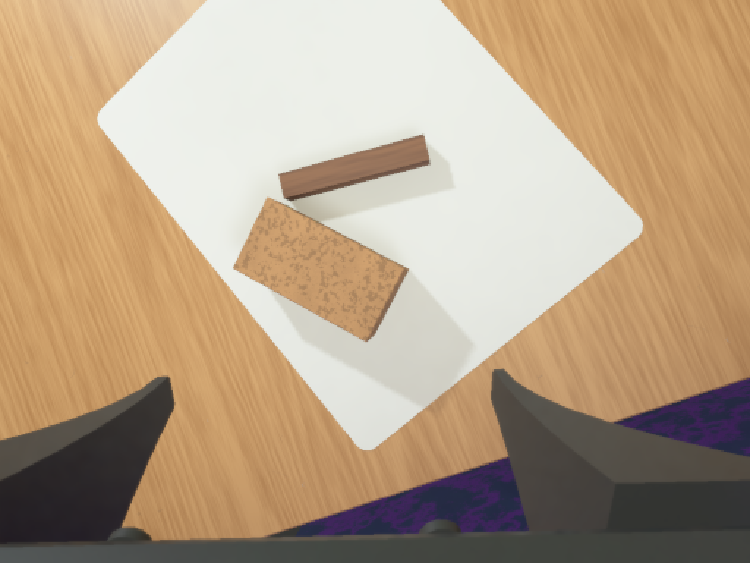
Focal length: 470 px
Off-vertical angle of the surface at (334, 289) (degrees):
90
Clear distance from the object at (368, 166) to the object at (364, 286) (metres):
0.004
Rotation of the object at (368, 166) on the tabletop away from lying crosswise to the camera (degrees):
13
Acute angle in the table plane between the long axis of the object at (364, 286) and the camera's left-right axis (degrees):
28
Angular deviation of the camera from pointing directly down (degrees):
9
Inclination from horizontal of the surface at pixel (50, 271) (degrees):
0
